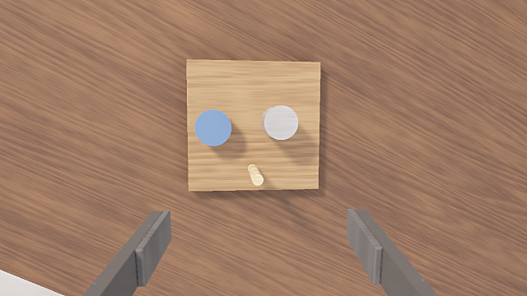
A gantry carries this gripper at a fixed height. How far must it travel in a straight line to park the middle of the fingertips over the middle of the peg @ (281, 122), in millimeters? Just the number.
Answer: 48
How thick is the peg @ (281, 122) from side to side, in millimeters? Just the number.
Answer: 29
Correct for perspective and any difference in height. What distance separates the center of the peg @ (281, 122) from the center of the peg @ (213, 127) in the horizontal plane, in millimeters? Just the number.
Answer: 57
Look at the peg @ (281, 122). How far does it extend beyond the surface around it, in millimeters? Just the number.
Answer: 31
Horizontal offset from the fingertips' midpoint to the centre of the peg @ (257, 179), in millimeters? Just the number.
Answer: 15
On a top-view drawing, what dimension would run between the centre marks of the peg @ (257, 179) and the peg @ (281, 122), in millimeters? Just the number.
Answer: 49
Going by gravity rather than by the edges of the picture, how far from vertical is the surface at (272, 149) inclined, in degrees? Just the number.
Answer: 90
